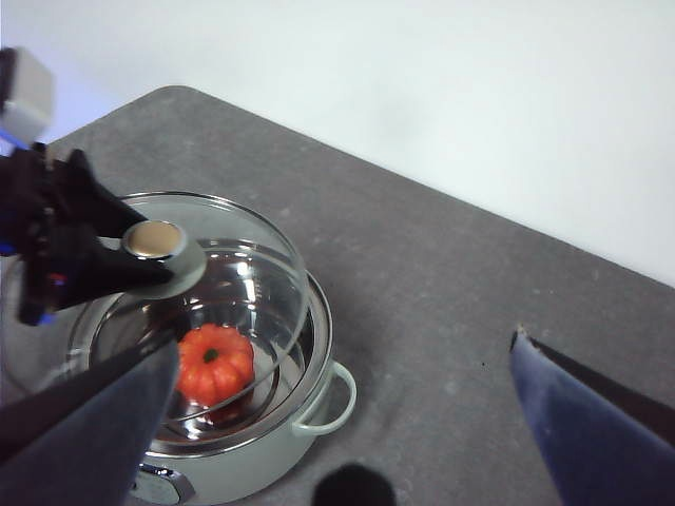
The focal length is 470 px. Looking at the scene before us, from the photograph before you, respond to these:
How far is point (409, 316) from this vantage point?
2.084ft

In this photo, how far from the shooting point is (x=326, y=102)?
83.7 centimetres

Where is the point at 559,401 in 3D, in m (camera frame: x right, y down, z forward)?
(0.047, 0.033, 0.106)

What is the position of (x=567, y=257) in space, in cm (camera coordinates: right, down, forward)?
(34.2, 1.0, 73.5)

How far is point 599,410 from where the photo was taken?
93 millimetres

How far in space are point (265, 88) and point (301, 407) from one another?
0.66 m

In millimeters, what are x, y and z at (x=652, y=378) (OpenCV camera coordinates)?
(385, 161, 600)

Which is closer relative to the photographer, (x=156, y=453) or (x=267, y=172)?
(x=156, y=453)

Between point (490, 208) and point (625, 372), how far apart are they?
0.32 m

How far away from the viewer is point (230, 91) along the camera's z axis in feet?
3.06

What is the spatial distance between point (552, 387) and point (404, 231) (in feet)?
2.11

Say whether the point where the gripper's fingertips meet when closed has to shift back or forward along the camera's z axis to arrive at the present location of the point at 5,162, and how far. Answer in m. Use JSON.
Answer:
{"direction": "forward", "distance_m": 0.159}

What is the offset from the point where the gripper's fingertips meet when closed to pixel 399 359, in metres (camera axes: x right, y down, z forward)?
(0.066, 0.109, 0.455)

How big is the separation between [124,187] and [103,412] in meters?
0.75

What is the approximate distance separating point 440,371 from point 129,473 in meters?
0.52

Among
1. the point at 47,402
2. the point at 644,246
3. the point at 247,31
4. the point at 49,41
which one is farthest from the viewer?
the point at 49,41

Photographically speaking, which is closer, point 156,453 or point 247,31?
point 156,453

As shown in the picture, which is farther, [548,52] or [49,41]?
[49,41]

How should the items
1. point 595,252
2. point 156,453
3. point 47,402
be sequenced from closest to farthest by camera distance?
point 47,402, point 156,453, point 595,252

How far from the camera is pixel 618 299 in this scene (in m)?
0.69

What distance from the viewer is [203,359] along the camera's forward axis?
17.62 inches

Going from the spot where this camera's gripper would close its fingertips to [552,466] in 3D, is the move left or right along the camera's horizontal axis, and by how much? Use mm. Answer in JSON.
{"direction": "right", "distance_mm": 48}

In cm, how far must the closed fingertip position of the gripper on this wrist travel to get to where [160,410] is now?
5.0

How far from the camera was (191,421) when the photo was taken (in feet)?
1.53

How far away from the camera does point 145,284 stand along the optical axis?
0.37 metres

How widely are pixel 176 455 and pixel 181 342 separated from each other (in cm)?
13.0

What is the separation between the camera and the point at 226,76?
916 millimetres
